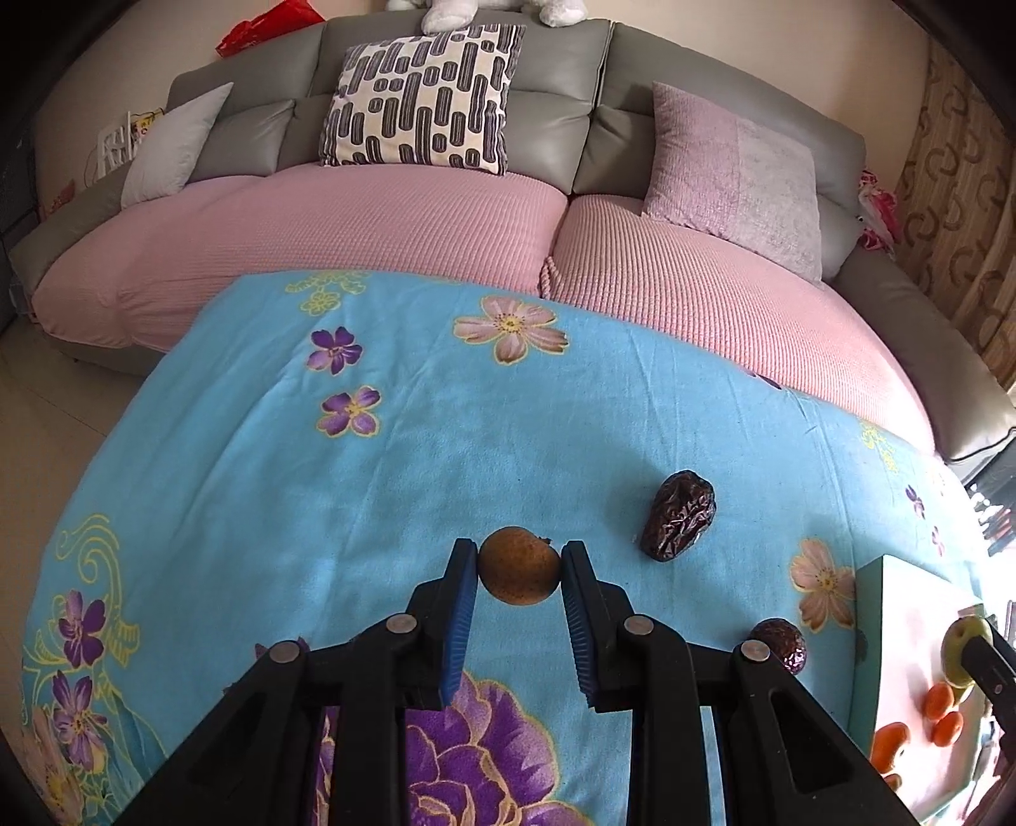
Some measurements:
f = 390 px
**Would a gripper moving from the wrinkled dark date @ (682,511) to the small round brown-orange fruit @ (516,566) need to go rightward in the frame?**
No

**If a torch held at the camera lights two identical objects, which ends up lit more strongly, the wrinkled dark date @ (682,511) or the small round brown-orange fruit @ (516,566)?**
The small round brown-orange fruit

**Which side of the image has the wrinkled dark date @ (682,511) in it, left or right?**
Right

**If I tell someone to run a cable straight from the camera to one object, which needs more cable, the wrinkled dark date @ (682,511) or the small round brown-orange fruit @ (516,566)?**
The wrinkled dark date

**Turned upside down by a half turn, would the image show the blue flowered cloth @ (301,466) in its right half?**
Yes

